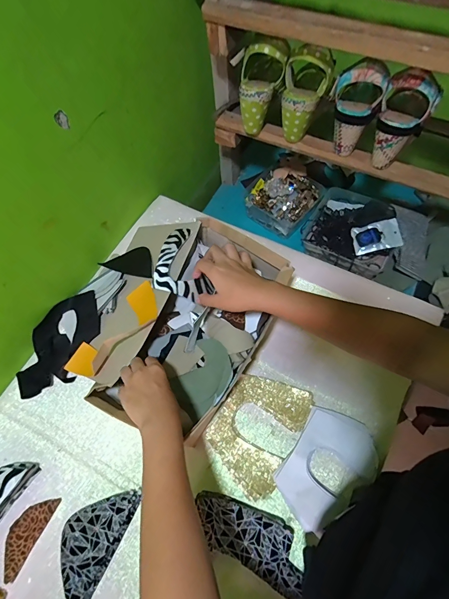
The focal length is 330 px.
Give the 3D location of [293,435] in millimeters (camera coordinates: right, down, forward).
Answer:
(109, 216, 528)

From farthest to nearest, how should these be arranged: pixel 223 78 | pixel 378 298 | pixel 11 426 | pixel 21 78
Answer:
pixel 223 78 → pixel 378 298 → pixel 11 426 → pixel 21 78

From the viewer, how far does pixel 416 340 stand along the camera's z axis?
36.6 centimetres

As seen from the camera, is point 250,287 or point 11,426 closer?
point 250,287

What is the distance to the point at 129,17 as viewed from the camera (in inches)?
20.06

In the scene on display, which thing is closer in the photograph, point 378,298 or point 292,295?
point 292,295

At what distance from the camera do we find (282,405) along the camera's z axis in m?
0.533

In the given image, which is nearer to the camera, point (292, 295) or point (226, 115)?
point (292, 295)

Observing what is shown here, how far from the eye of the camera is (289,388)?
55.4 cm

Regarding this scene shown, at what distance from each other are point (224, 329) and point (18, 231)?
35.1 cm

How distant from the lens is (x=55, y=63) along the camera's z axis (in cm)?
44.0

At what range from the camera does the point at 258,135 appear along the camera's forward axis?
2.201 ft

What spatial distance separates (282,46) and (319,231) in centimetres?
36.9

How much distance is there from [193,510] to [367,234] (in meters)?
0.659

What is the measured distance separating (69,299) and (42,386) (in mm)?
160

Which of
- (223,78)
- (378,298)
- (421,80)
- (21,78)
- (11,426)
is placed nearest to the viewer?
(21,78)

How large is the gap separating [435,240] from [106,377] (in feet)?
2.530

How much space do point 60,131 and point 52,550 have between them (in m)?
0.604

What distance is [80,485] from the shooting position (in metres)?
0.511

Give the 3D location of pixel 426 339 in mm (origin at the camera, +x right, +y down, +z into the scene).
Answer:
(219, 43, 359)

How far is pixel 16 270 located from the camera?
0.517 metres

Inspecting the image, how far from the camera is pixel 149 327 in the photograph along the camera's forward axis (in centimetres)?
52.7

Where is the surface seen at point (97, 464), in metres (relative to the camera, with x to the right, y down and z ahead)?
(-0.202, 0.261, 0.526)
